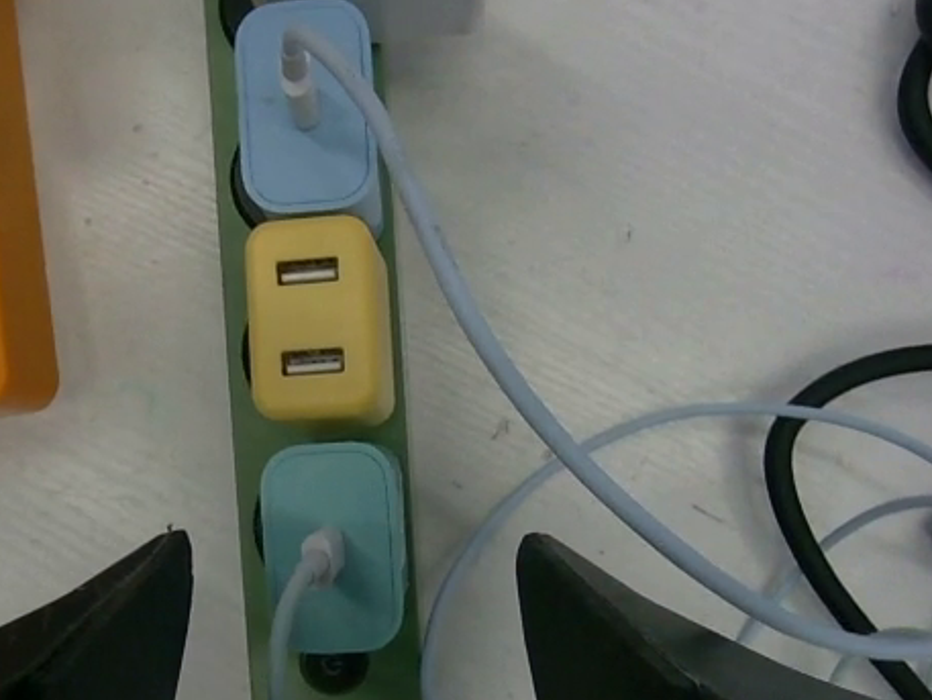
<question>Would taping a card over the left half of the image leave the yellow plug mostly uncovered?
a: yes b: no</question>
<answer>b</answer>
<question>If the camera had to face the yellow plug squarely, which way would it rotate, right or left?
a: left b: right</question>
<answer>a</answer>
